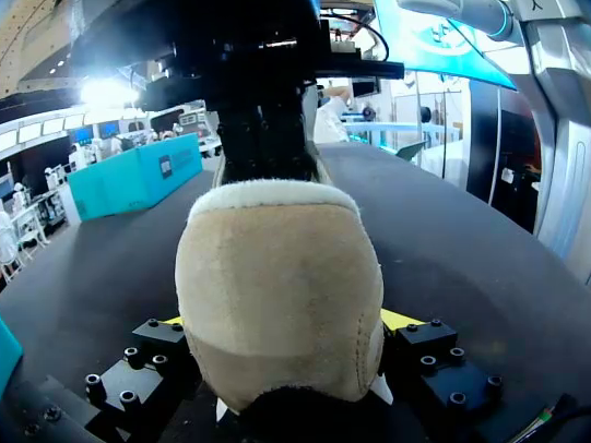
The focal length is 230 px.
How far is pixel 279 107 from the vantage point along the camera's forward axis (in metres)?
0.094

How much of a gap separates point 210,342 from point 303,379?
0.085 ft

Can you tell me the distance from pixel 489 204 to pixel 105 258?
2036 millimetres

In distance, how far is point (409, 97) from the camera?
3.360 metres

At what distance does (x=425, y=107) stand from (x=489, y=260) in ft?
12.832

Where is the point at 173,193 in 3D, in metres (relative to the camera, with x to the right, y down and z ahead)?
(-0.310, -0.071, 0.526)

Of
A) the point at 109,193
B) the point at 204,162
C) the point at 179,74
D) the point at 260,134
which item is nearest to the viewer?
the point at 179,74

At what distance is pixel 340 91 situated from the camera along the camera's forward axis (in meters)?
1.593

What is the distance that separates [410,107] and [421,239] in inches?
165.16

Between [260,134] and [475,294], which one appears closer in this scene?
[260,134]

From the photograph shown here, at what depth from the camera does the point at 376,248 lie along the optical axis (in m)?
0.233

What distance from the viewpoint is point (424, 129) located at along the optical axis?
6.905 ft

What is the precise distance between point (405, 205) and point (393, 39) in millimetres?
1272

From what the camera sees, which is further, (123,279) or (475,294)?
(123,279)

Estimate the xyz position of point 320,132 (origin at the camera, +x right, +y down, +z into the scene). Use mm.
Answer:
(161, -573, 1407)

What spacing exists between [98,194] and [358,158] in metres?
0.727

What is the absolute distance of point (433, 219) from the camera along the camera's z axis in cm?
27.2

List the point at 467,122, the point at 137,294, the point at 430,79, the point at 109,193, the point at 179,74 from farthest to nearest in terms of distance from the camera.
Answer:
the point at 430,79 > the point at 467,122 > the point at 109,193 > the point at 137,294 > the point at 179,74

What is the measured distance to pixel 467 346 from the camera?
10.7cm

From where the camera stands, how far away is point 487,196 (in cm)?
145.6

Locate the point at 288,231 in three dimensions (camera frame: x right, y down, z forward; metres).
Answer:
(-0.001, 0.002, 0.053)

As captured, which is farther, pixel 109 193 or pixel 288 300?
pixel 109 193

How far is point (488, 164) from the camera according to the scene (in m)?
1.359
